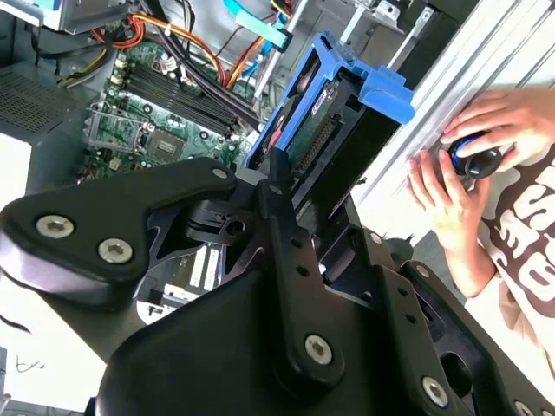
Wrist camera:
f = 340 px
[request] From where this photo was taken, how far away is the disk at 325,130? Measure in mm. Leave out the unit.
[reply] 130
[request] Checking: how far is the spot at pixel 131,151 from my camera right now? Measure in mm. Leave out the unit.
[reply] 448
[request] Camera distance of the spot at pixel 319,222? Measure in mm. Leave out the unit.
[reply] 141
